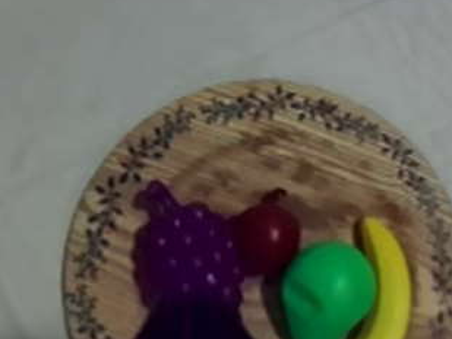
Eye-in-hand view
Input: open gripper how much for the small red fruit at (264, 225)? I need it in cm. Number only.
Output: 4.4
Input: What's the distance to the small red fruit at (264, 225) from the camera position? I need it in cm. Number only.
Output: 39.6
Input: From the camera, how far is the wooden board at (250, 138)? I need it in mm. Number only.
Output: 457
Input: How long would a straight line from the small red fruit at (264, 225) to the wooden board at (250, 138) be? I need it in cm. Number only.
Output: 9.1
